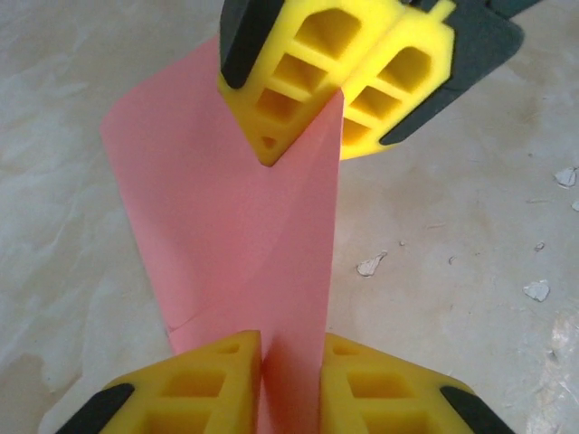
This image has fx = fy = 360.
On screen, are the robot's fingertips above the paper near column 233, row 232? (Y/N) N.
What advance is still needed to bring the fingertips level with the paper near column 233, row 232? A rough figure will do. About 5 cm, forward only.
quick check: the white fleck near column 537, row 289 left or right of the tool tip Right, that's it.
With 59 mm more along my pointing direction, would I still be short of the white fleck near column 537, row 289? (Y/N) N
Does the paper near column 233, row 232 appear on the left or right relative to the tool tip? Left for the paper near column 233, row 232.
